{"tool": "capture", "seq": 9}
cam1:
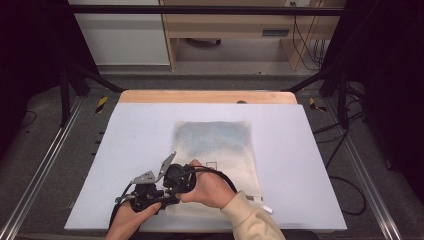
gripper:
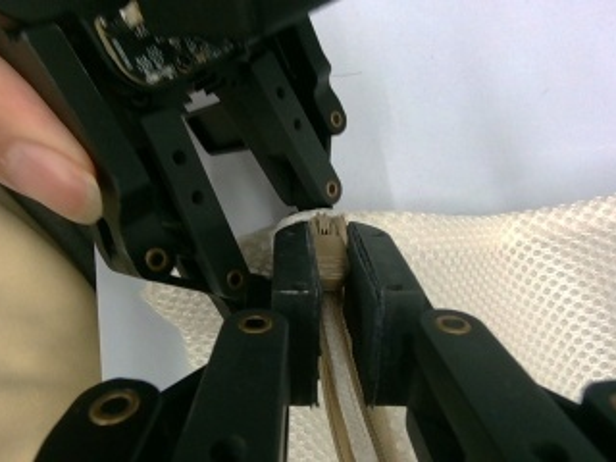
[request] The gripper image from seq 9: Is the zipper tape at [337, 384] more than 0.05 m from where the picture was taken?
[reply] yes
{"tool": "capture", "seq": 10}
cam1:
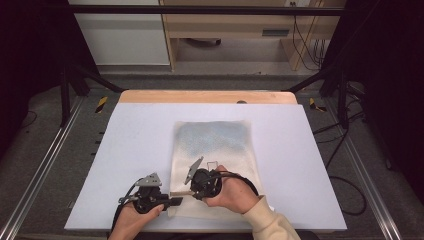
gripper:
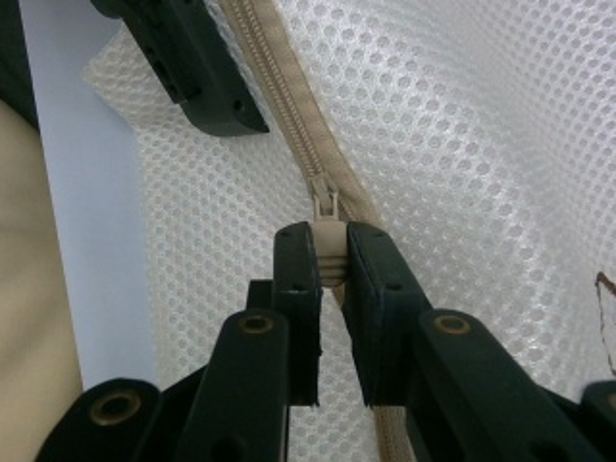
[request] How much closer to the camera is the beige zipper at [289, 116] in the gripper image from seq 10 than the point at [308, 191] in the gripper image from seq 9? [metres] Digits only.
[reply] 0.038
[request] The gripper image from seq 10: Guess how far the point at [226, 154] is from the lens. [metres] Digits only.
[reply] 0.147
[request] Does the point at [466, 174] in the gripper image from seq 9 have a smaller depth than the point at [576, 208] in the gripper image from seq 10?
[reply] no
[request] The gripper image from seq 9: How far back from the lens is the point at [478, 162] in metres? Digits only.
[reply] 0.184
